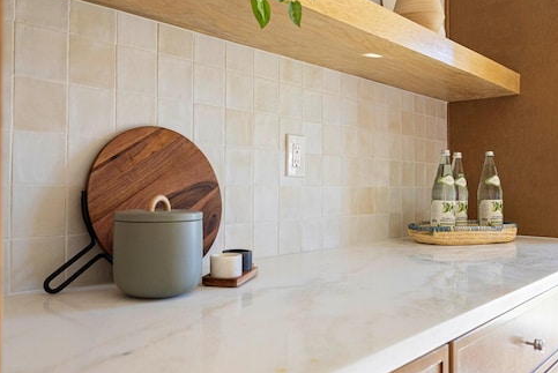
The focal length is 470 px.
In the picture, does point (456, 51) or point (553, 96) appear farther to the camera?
point (553, 96)

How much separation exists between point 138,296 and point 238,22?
621 mm

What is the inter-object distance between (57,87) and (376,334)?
2.28ft

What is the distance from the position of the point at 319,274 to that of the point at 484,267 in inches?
16.3

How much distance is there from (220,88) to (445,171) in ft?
2.94

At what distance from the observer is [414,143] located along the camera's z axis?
1.82 meters

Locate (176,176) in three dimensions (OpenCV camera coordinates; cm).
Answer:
(-22, -2, 99)

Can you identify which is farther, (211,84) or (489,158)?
(489,158)

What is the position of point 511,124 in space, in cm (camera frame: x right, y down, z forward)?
(91, -24, 192)

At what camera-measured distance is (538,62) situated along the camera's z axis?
184 cm

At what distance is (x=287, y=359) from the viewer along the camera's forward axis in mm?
500

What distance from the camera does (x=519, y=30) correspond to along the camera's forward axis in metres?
1.89

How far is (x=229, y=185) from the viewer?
114cm

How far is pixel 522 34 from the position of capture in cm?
189

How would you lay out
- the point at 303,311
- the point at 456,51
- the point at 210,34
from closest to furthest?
the point at 303,311 → the point at 210,34 → the point at 456,51

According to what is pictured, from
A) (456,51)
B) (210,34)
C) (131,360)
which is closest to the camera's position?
(131,360)

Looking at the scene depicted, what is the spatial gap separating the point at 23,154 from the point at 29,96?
10 centimetres

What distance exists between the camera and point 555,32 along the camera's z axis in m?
1.81

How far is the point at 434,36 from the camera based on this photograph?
1323mm

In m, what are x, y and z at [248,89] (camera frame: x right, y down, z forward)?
(-0.08, -0.25, 1.21)

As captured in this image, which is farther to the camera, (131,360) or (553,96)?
(553,96)

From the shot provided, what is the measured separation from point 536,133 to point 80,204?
1.69 metres

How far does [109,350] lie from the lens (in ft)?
1.70
